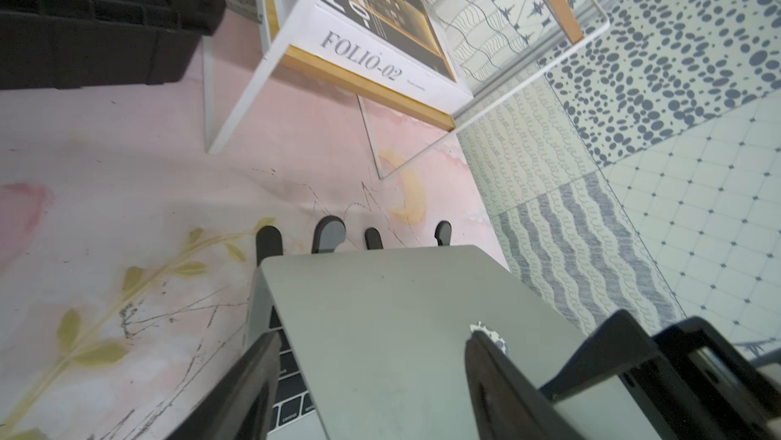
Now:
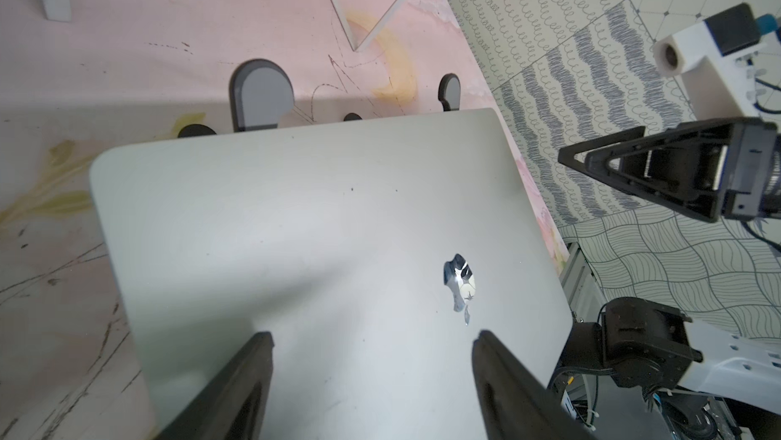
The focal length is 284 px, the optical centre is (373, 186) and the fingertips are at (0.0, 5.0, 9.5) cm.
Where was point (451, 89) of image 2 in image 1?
[444, 231]
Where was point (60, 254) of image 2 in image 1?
[179, 302]
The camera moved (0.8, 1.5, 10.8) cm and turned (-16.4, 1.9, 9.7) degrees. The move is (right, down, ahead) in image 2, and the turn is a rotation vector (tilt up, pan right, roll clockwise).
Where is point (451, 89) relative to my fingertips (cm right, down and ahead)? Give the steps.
Same point in image 1: (444, 231)
Lens distortion: small, but non-square pixels can throw off triangulation
Depth by eye ≈ 24.5 cm
Right of the camera ≈ 6.8 cm
Down from the camera ≈ -7.9 cm
Offset = (right, down, depth) - fingertips = (6.8, -7.9, 24.5) - (0.0, 5.0, 9.5) = (6.8, -12.9, 15.0) cm
Would closing now pinch that exact spot? no
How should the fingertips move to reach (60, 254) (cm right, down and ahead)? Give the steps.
Same point in image 1: (179, 302)
Lens distortion: small
Corrected for the turn = (179, 302) rotated by (16.4, -1.9, -9.7) degrees = (197, 246)
Parallax in x = 197 - 60 = 137 px
Pixels from centre = 197 - 373 = -176 px
Depth = (focal length · move right - pixels from centre · move ahead) / parallax = (284 · 0.8 - (-176) · 10.8) / 137 = (227.2 - (-1900.8)) / 137 = 2128 / 137 = 15.5 cm
Right of the camera ≈ -17.2 cm
Down from the camera ≈ 3.5 cm
Offset = (right, down, depth) - fingertips = (-17.2, 3.5, 15.5) - (0.0, 5.0, 9.5) = (-17.2, -1.5, 6.0) cm
Would closing now pinch that exact spot? no
